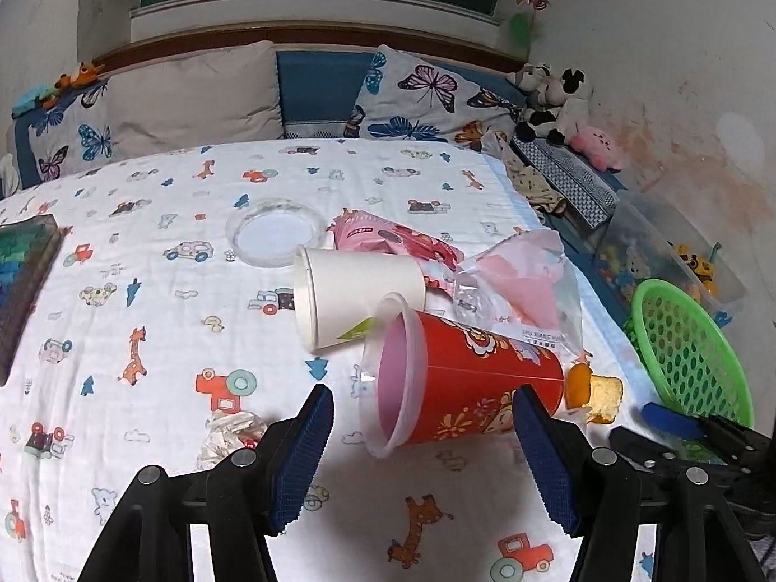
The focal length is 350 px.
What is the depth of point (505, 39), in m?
1.471
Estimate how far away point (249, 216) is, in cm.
32.2
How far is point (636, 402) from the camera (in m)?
0.267
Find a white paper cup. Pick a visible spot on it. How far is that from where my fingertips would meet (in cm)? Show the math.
Where the fingertips would meet: pixel (419, 392), depth ≈ 13.1 cm
White paper cup: pixel (354, 296), depth ≈ 21.5 cm
Ahead = object depth − fingertip depth = 21.5 − 13.1 = 8.4 cm
Right of the fingertips ≈ -4.1 cm
Down from the fingertips ≈ -3.9 cm
Straight-line distance = √(ahead² + right² + down²) = √(8.4² + (-4.1)² + (-3.9)²) = 10.1 cm
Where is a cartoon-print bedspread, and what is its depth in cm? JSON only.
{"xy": [158, 324], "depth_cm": 21.7}
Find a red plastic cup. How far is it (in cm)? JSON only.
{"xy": [455, 387], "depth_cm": 16.3}
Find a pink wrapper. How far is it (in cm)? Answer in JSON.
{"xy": [388, 240], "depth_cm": 27.0}
